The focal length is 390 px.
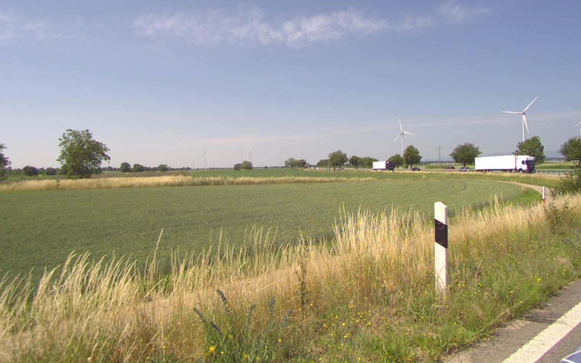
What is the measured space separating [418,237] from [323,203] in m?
11.6

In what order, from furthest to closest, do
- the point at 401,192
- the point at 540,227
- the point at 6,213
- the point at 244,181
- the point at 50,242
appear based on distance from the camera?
the point at 244,181 > the point at 401,192 > the point at 6,213 > the point at 50,242 > the point at 540,227

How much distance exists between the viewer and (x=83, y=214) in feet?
85.1

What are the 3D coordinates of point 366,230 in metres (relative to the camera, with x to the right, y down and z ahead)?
(3.98, 2.45, 21.20)

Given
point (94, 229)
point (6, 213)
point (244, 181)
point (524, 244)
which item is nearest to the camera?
point (524, 244)

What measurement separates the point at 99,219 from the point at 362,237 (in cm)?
1585

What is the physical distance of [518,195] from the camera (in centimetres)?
3798

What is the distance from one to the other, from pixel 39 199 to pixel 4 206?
532 centimetres

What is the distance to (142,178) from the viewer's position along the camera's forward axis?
61.3 meters

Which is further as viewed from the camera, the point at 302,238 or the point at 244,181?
the point at 244,181

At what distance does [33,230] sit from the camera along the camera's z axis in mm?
19860

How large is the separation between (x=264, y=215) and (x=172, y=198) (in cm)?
1408

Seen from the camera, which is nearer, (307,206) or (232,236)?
(232,236)

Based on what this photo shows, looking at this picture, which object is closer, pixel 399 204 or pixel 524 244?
pixel 524 244

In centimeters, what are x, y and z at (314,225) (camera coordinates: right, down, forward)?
(121, 220, 2085)

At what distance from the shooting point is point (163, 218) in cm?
2342

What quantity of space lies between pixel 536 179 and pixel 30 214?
223 feet

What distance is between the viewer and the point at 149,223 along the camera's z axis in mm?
21702

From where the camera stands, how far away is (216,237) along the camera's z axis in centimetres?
1780

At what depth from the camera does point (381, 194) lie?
38.5m

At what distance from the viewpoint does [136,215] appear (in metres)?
25.7

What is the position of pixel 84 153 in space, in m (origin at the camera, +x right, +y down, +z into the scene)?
(-40.85, -5.35, 74.71)

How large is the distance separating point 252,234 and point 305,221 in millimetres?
4815
